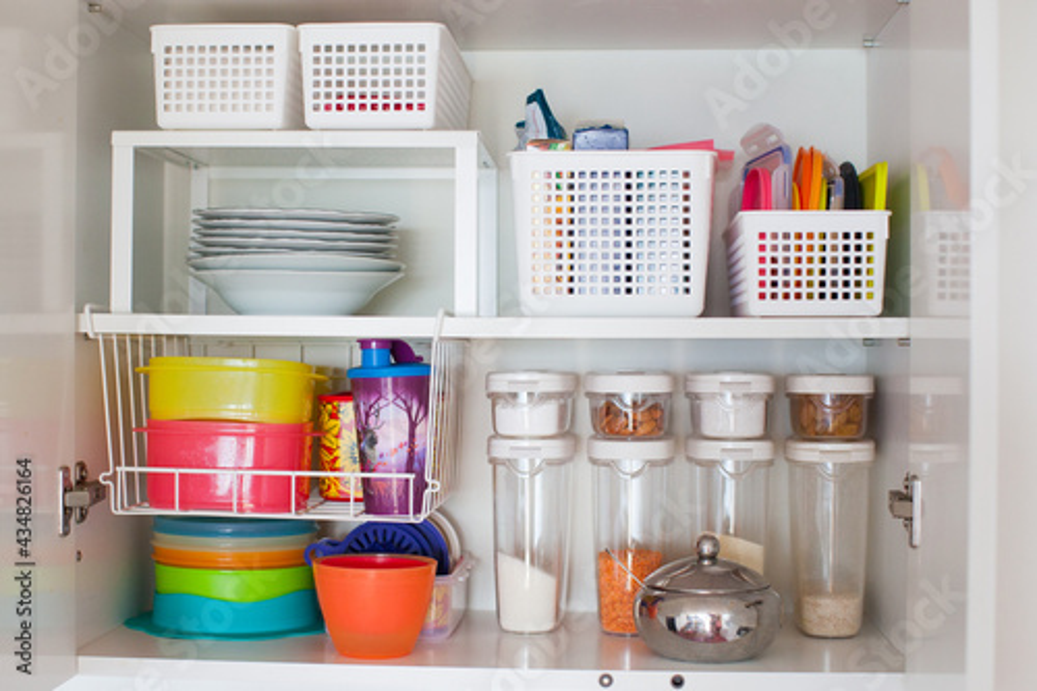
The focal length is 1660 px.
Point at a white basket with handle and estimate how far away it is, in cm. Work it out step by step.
Pixel: (612, 231)
Endpoints: (515, 233), (708, 231)
Size in the image = √((708 − 515)² + (233 − 231)²) = 193 px
True size ≈ 19.6 cm
Depth = focal length × true size / size in the image = 1660 × 19.6 / 193 = 168.6 cm
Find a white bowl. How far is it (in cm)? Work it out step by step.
Pixel: (295, 291)
Endpoints: (193, 274), (397, 279)
Size in the image = √((397 − 193)² + (279 − 274)²) = 204 px
True size ≈ 21.4 cm
Depth = focal length × true size / size in the image = 1660 × 21.4 / 204 = 174.1 cm
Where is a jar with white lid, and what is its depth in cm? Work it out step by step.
Pixel: (830, 534)
Endpoints: (830, 443), (830, 636)
Size in the image = 636 − 443 = 193 px
True size ≈ 20.8 cm
Depth = focal length × true size / size in the image = 1660 × 20.8 / 193 = 178.9 cm
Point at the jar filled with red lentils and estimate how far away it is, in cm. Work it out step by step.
Pixel: (627, 521)
Endpoints: (619, 633), (633, 440)
Size in the image = √((633 − 619)² + (633 − 440)²) = 194 px
True size ≈ 21.1 cm
Depth = focal length × true size / size in the image = 1660 × 21.1 / 194 = 180.5 cm
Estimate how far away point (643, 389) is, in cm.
176.4
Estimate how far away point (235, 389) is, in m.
1.70
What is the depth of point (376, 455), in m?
1.73
